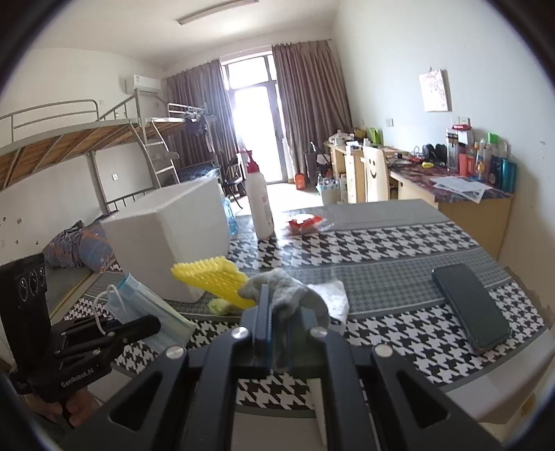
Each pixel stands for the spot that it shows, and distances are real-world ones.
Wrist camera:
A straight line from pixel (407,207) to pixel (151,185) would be 362 centimetres long.
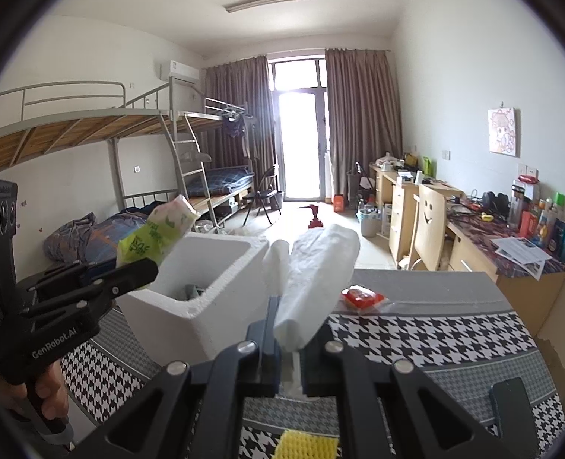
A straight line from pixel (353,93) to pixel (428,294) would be 362 centimetres long.
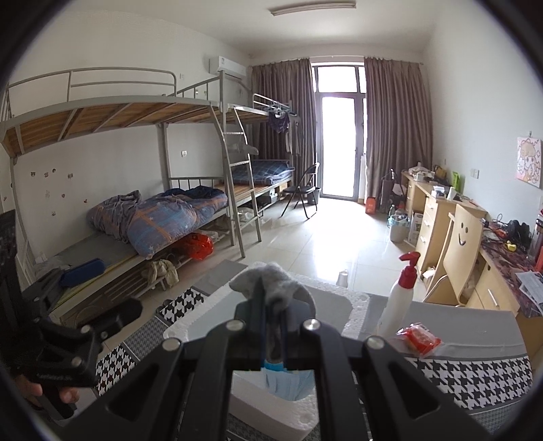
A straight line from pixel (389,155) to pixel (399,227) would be 150 centimetres long.
